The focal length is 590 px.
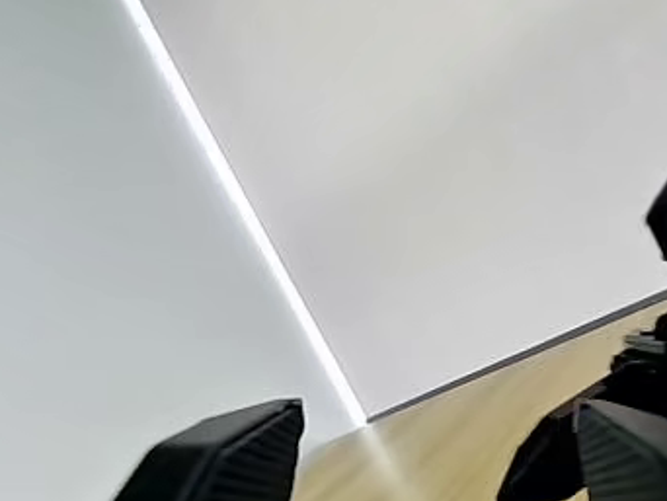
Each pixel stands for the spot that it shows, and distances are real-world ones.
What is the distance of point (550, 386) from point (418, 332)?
368 millimetres

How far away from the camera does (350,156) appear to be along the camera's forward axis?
950 millimetres

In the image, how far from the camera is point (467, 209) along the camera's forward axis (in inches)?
33.97

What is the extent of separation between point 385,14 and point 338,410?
23.88 inches

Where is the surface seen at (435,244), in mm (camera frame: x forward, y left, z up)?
(898, -156, 10)

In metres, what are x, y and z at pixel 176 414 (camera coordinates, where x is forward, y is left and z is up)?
(0.821, 0.212, -0.224)

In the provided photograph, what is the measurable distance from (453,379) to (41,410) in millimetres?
556

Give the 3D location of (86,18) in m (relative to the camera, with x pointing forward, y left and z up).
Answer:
(1.038, 0.363, 0.341)

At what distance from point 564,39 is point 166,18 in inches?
25.25

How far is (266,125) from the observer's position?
40.12 inches

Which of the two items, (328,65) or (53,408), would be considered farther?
(328,65)

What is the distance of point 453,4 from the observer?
2.741ft

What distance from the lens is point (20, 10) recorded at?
97.4 centimetres

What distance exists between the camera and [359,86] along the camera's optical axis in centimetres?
92.5

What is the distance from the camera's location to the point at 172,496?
66 millimetres

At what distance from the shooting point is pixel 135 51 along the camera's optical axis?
1.063 meters

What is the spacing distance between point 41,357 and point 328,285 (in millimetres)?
425

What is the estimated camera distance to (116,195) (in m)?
0.927

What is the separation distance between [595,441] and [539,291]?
2.560 ft

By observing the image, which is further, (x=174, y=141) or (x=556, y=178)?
(x=174, y=141)

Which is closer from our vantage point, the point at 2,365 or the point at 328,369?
the point at 2,365
